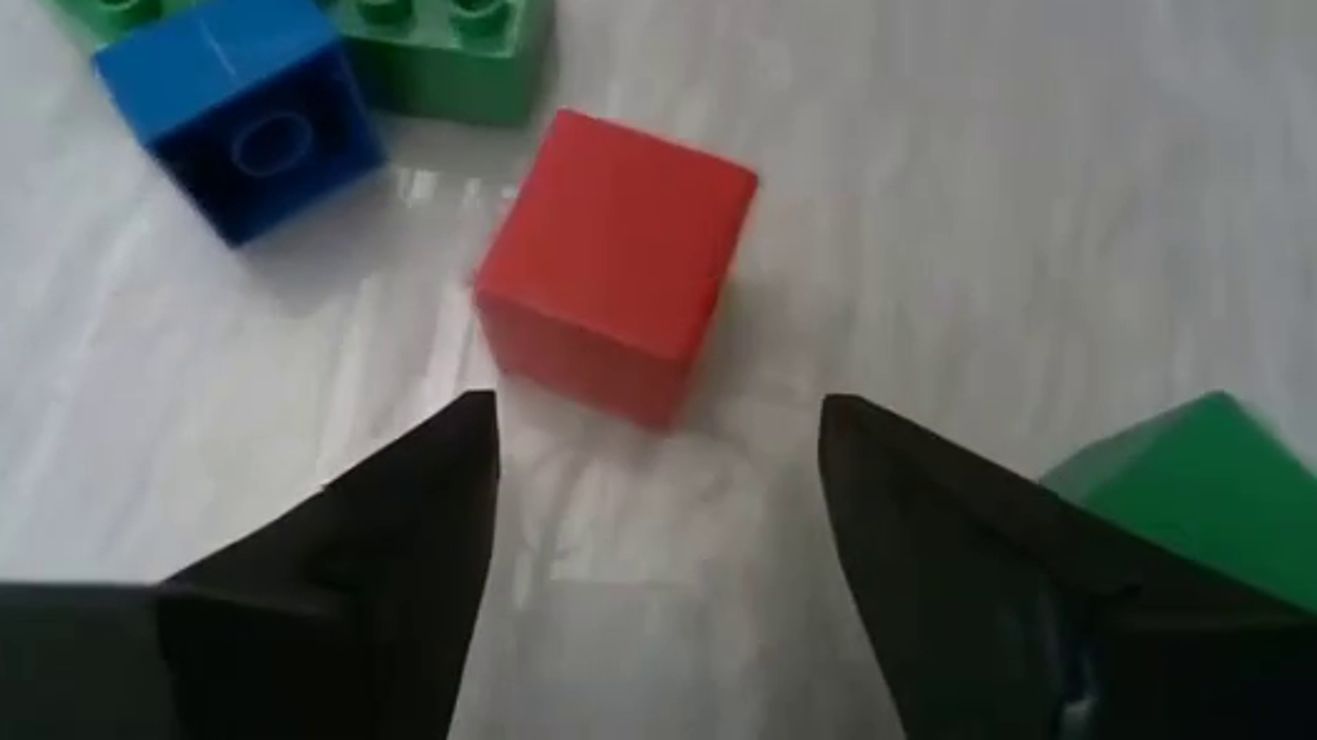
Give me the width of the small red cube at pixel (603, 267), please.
2.8 cm.
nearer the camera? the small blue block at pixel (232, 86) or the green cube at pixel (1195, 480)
The green cube.
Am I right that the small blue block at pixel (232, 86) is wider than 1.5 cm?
Yes.
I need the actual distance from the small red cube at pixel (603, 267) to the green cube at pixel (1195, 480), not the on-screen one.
7.1 cm.
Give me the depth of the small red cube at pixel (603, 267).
10.0 cm.
